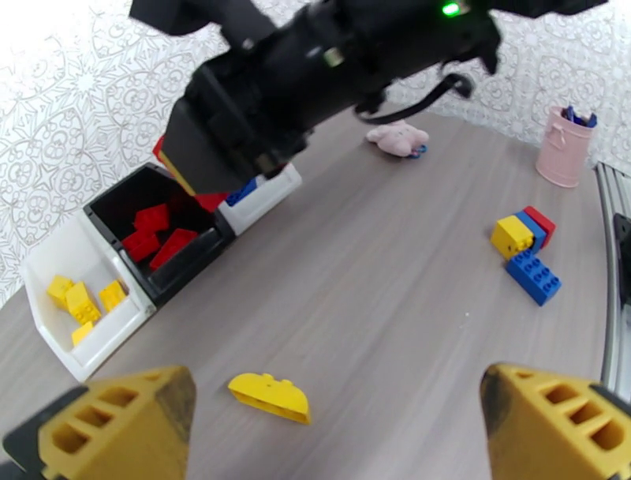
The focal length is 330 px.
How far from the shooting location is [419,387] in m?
0.243

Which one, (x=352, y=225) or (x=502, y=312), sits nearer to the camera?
(x=502, y=312)

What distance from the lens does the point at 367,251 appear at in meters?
0.364

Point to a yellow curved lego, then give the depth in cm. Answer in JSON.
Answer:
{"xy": [270, 397], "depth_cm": 21.5}

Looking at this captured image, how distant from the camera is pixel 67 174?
1.280 feet

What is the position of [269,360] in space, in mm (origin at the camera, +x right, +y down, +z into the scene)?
(-54, 115, 269)

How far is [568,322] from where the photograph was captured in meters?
0.267

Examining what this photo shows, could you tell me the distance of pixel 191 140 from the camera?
155mm

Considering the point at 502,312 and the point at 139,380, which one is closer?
the point at 139,380

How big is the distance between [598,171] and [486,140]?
0.276 meters

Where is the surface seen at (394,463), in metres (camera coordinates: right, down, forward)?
(0.048, 0.176, 0.194)

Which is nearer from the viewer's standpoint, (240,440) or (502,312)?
(240,440)

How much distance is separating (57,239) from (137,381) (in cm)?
37.3

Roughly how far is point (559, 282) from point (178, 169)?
14.31 inches

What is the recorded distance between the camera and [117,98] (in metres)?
0.422

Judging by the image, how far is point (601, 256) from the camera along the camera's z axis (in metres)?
0.325

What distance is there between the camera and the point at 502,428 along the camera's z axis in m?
0.073

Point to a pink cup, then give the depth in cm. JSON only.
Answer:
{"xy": [564, 146], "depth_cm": 40.5}

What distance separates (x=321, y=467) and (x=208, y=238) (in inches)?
9.87
